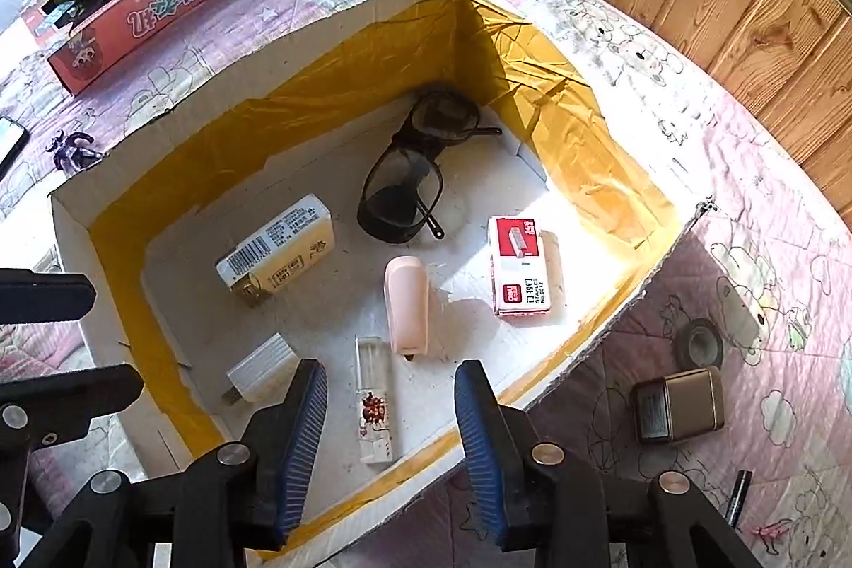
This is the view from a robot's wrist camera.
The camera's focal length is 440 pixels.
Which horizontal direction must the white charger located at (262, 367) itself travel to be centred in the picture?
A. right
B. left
A.
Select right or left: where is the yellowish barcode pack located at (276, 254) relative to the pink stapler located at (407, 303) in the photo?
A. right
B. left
B.
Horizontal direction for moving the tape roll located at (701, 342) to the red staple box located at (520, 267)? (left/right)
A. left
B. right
A.
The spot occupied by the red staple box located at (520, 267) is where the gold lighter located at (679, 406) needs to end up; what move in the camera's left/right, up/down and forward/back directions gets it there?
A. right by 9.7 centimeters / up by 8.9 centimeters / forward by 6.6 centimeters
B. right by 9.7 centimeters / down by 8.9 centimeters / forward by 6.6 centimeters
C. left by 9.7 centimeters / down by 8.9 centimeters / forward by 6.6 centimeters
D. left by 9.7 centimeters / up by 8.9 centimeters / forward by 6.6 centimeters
D.
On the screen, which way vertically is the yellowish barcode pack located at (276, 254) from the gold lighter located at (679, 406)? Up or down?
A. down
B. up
B.
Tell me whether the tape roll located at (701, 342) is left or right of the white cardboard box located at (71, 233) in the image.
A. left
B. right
B.
